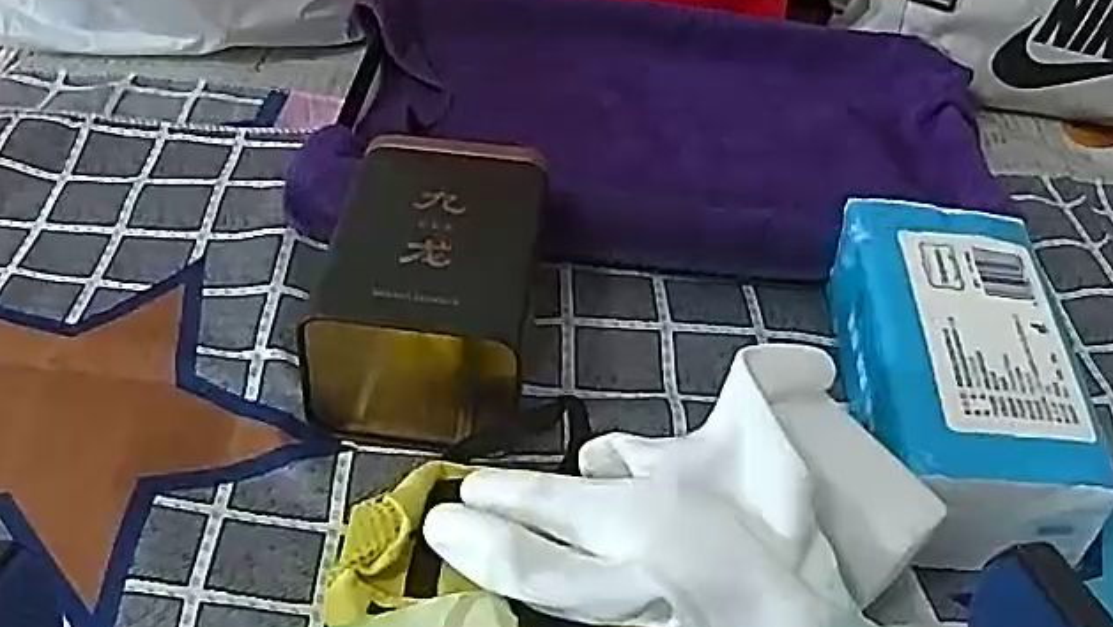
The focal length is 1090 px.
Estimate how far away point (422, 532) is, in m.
0.359
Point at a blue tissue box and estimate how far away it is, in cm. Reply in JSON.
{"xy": [981, 376], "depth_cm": 37.8}
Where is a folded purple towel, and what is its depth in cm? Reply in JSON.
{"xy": [680, 128], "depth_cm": 59.4}
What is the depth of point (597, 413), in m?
0.429
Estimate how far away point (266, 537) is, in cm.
36.8
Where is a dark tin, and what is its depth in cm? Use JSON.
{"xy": [432, 287], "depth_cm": 38.8}
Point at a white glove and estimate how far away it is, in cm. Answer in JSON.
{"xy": [698, 518], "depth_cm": 30.6}
